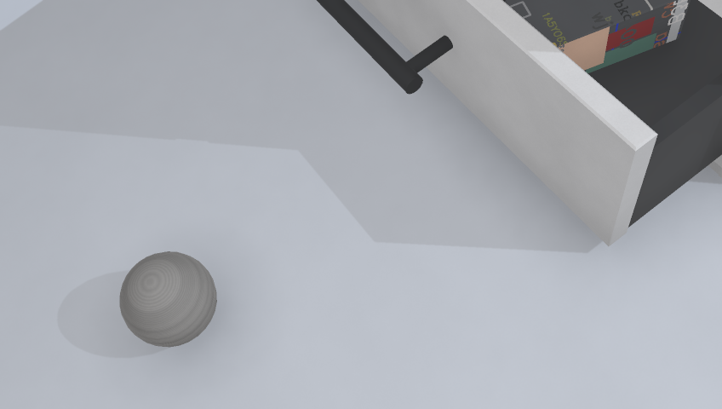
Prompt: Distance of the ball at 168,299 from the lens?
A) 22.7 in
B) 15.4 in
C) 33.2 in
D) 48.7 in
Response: B

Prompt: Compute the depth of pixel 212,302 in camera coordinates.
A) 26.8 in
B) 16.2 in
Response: B

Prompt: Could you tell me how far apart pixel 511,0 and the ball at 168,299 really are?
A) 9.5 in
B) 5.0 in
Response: A

